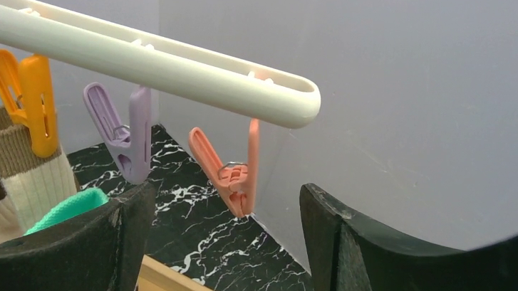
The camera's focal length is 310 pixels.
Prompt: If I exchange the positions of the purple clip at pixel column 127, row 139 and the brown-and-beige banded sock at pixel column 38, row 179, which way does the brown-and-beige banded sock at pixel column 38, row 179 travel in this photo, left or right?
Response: Right

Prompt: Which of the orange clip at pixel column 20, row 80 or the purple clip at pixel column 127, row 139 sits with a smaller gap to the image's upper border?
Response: The orange clip

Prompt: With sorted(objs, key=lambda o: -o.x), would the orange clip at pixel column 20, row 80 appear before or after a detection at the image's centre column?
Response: After

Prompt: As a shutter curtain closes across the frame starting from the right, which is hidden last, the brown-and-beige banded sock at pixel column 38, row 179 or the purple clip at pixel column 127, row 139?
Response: The brown-and-beige banded sock

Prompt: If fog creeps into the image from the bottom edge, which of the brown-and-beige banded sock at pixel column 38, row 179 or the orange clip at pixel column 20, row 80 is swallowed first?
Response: The brown-and-beige banded sock

